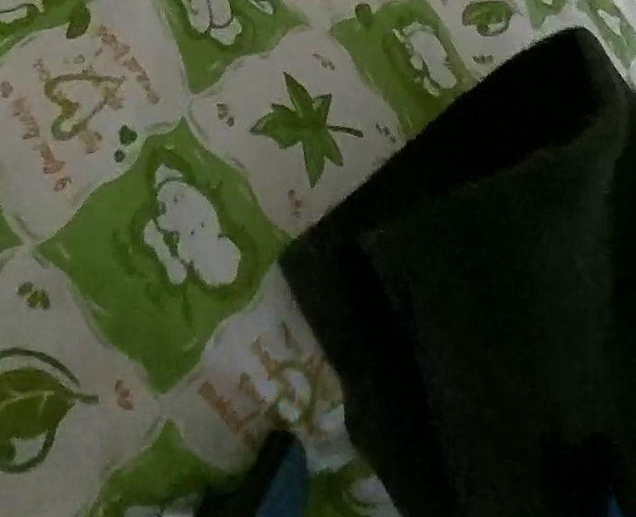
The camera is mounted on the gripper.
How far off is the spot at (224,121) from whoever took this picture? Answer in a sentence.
From the viewpoint of this photo, the spot at (224,121) is 131 mm away.
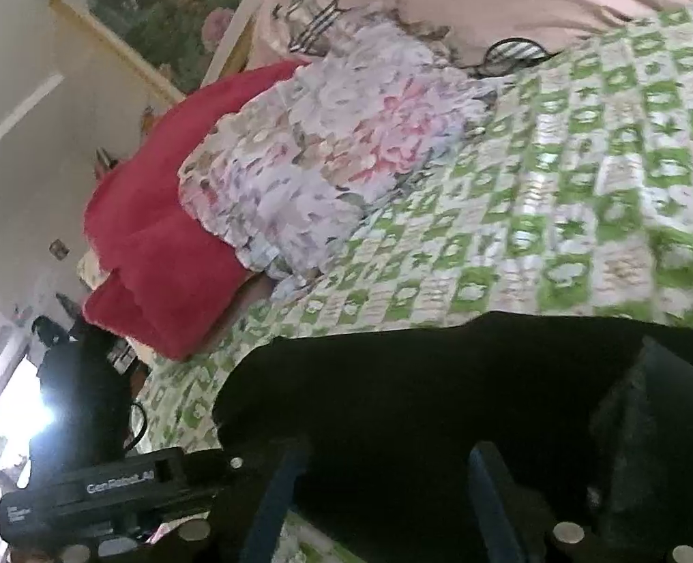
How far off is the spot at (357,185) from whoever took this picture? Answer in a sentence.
From the viewpoint of this photo, the spot at (357,185) is 544 mm away.
